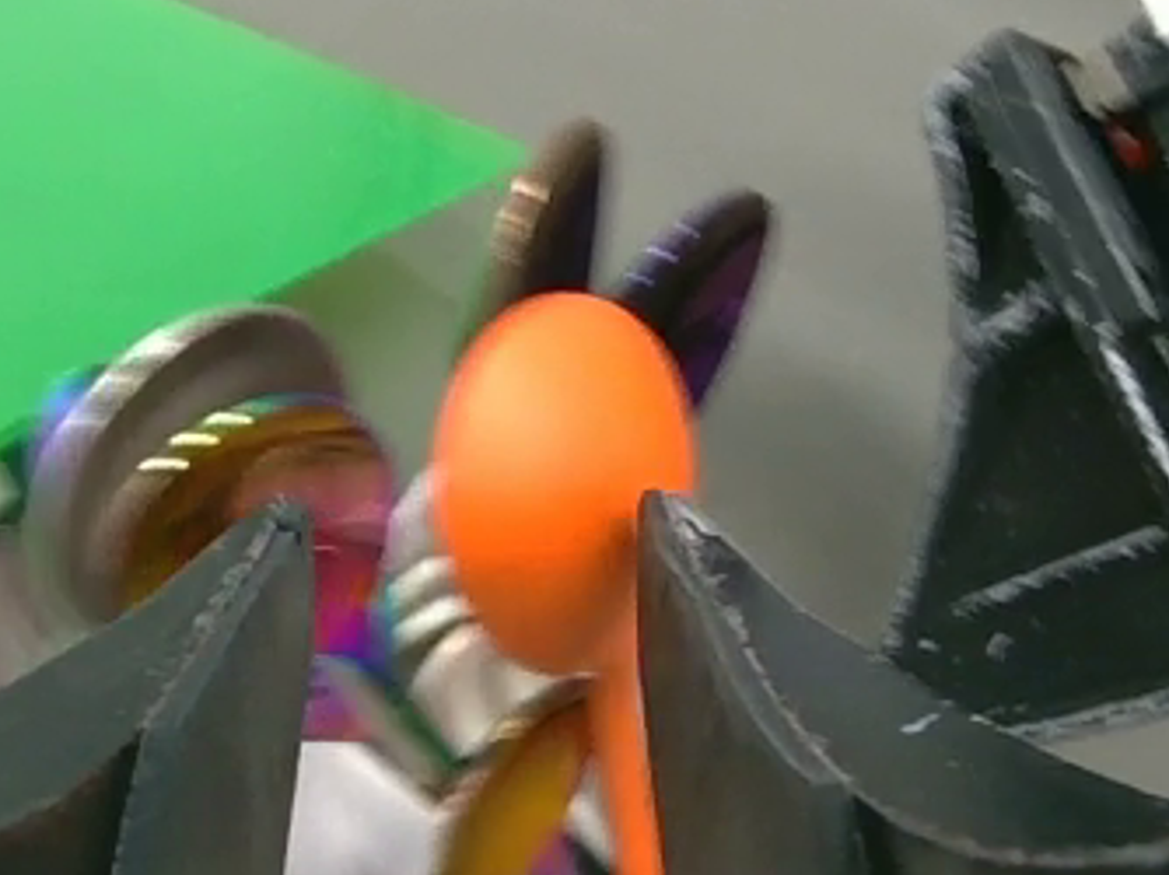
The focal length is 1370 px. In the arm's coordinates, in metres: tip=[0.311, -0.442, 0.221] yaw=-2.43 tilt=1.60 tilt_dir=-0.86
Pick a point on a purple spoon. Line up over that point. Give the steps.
Purple spoon: pixel (705, 264)
Where the gripper would land: (467, 528)
Error right in the picture: about 0.030 m
Error up in the picture: about 0.041 m
Picture right, in the arm's axes = (cos(yaw), sin(yaw)) = (cos(-2.43), sin(-2.43)) = (-0.757, -0.653)
Picture up, in the arm's axes = (-sin(yaw), cos(yaw)) = (0.653, -0.757)
Move = error right * picture right + error up * picture up = 0.030 * (-0.757, -0.653) + 0.041 * (0.653, -0.757) = (0.004, -0.051) m
New position = tip + move = (0.311, -0.442) + (0.004, -0.051) = (0.315, -0.493) m
Length of the move = sqrt(0.004^2 + (-0.051)^2) = 0.051 m
Lined up before moving (within 0.02 m)? 0.051 >= 0.02, so no
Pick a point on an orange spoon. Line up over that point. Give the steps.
Orange spoon: pixel (565, 474)
Where the gripper would land: (467, 528)
Error right in the picture: about 0.011 m
Error up in the picture: about 0.001 m
Picture right, in the arm's axes = (cos(yaw), sin(yaw)) = (cos(-2.43), sin(-2.43)) = (-0.757, -0.653)
Picture up, in the arm's axes = (-sin(yaw), cos(yaw)) = (0.653, -0.757)
Move = error right * picture right + error up * picture up = 0.011 * (-0.757, -0.653) + 0.001 * (0.653, -0.757) = (-0.008, -0.008) m
New position = tip + move = (0.311, -0.442) + (-0.008, -0.008) = (0.303, -0.450) m
Length of the move = sqrt((-0.008)^2 + (-0.008)^2) = 0.011 m
Lined up before moving (within 0.02 m)? 0.011 < 0.02, so yes
